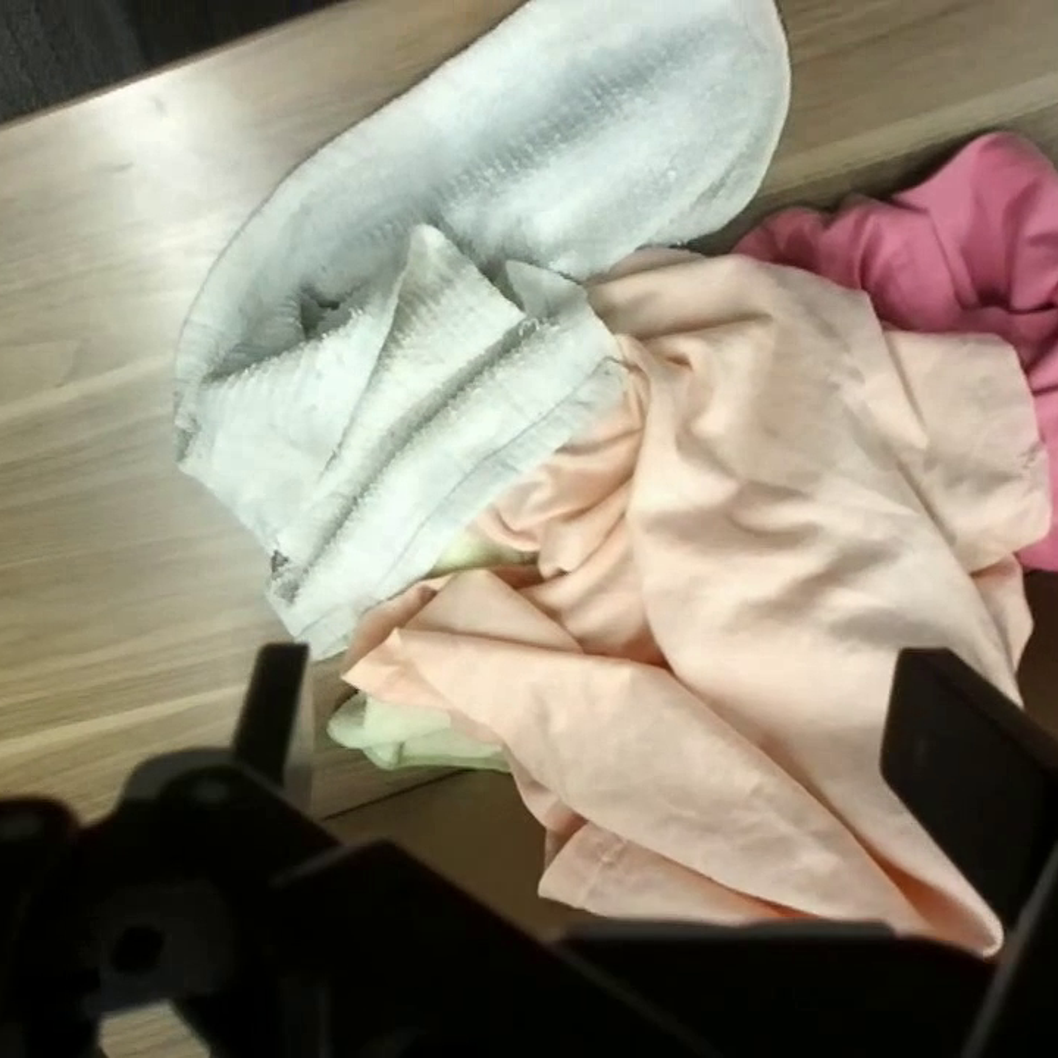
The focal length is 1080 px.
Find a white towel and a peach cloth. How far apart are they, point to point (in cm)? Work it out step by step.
White towel: pixel (398, 369), depth ~ 40.4 cm
Peach cloth: pixel (778, 523), depth ~ 39.9 cm
Offset across the image ~ 15.2 cm
Depth offset = 40.4 - 39.9 = 0.5 cm
Straight-line distance = sqrt(offset across the image**2 + depth offset**2) = sqrt(15.2**2 + 0.5**2) = 15.2 cm
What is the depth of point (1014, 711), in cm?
13.5
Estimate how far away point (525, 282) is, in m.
0.42
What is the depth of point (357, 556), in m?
0.47
